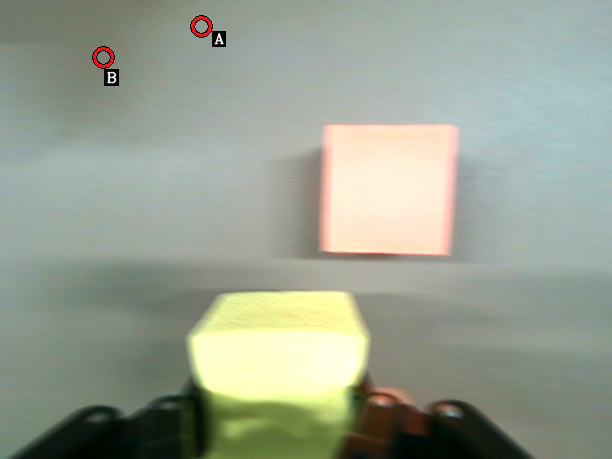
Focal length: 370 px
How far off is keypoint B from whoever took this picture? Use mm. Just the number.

249

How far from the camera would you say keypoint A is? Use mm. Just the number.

241

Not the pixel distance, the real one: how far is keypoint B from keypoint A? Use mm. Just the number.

71

